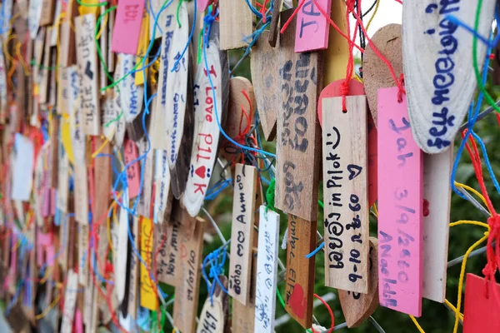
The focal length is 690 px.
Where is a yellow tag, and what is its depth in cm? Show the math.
Position in the image: (147, 259)
Edges: (145, 217), (149, 309)
Apparent size = sqrt((149 - 145)**2 + (309 - 217)**2) = 92 px
Physical size ~ 11.3 cm
Distance = focal length * physical size / apparent size = 690 * 11.3 / 92 = 84.8 cm
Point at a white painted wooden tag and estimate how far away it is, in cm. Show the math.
Position in the image: (345, 192)
Edges: (342, 97), (347, 289)
Apparent size = sqrt((347 - 342)**2 + (289 - 97)**2) = 192 px
Physical size ~ 14.9 cm
Distance = focal length * physical size / apparent size = 690 * 14.9 / 192 = 53.5 cm
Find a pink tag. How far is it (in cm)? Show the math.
Position in the image: (399, 208)
Edges: (394, 86), (402, 311)
Apparent size = sqrt((402 - 394)**2 + (311 - 86)**2) = 225 px
Physical size ~ 16.5 cm
Distance = focal length * physical size / apparent size = 690 * 16.5 / 225 = 50.6 cm
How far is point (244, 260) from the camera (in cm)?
66.8
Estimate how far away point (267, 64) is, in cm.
60.9
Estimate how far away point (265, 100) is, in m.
0.615
